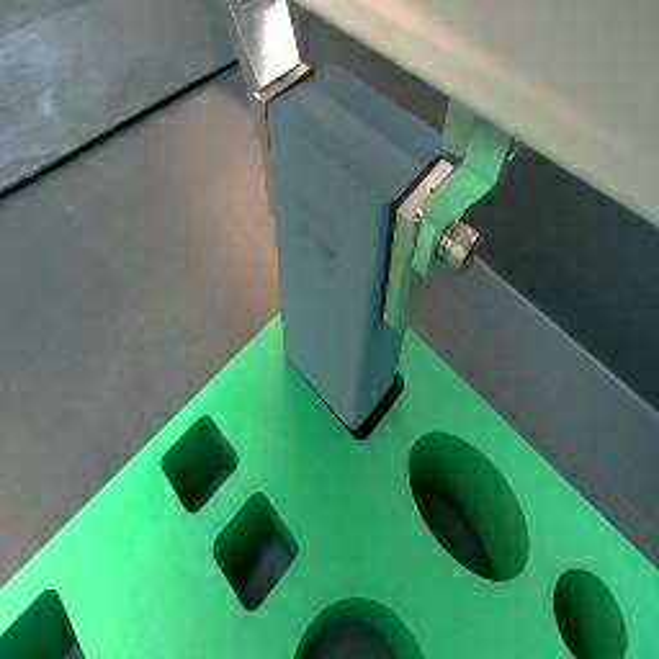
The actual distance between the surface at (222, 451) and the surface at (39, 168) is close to 274 millimetres.
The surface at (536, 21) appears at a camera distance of 64 millimetres.
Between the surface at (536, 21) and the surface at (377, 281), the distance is 68 millimetres.
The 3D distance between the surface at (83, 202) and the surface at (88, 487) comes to 190 millimetres.
